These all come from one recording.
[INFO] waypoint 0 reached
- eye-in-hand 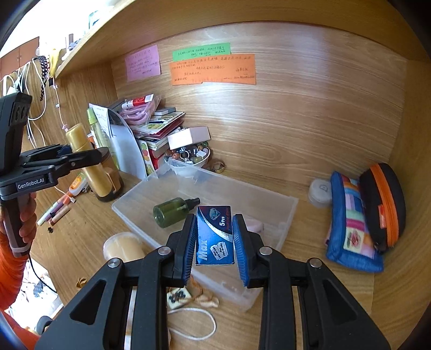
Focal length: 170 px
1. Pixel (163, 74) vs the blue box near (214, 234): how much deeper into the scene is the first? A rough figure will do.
Around 0.24 m.
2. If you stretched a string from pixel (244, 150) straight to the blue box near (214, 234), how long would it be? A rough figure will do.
Around 0.30 m.
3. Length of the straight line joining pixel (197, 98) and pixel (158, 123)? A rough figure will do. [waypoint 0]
Around 0.11 m.
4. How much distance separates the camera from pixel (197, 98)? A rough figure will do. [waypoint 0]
Around 0.36 m.
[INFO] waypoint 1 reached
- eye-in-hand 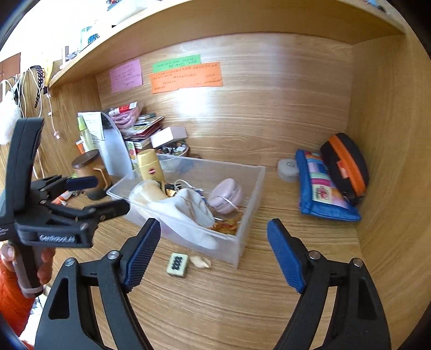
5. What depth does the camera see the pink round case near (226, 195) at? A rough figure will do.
Around 0.26 m.
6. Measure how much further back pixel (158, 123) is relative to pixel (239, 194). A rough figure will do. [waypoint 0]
Around 0.07 m.
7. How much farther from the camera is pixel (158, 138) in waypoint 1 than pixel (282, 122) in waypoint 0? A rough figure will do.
0.11 m.
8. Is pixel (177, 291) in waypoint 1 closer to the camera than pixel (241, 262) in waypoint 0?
No.
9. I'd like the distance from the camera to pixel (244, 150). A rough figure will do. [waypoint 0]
Around 0.38 m.
